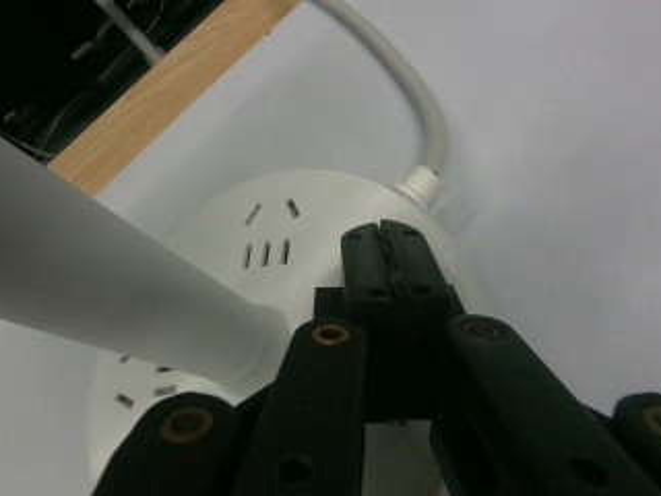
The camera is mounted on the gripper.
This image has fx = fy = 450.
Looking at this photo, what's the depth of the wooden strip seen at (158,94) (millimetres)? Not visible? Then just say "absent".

284

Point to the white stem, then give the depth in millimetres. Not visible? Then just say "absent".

(54,280), 65 millimetres

